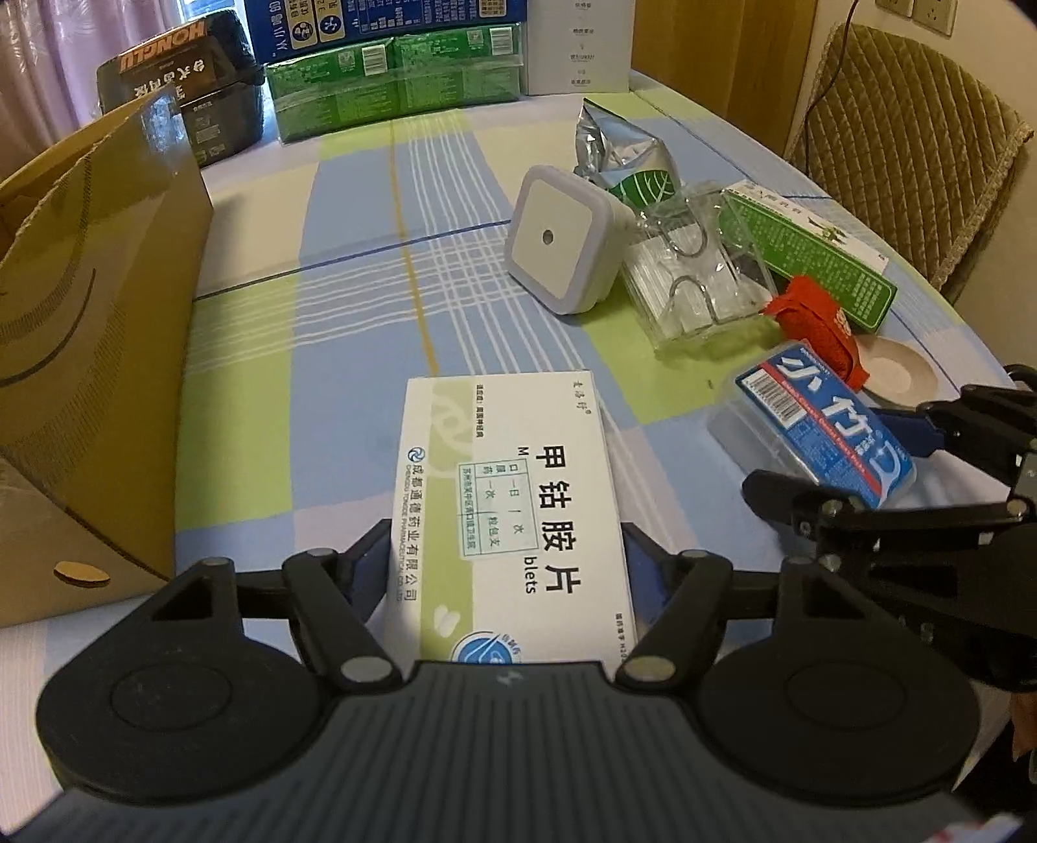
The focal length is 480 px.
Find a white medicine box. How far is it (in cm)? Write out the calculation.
Pixel: (511, 504)
Edge pixels: (393, 520), (620, 524)
Size in the image = √((620 - 393)² + (524 - 520)²) = 227 px
Actual size ≈ 6.8 cm
Depth = focal length × actual size / size in the image = 480 × 6.8 / 227 = 14.4 cm
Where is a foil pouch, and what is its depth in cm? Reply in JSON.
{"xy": [617, 145], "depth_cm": 29.5}
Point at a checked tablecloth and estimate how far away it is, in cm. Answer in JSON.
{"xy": [363, 214], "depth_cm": 31.3}
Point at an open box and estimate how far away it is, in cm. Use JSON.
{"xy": [96, 363], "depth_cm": 13.4}
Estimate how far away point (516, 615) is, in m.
0.123
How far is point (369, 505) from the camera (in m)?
0.179
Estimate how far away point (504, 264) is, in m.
0.272
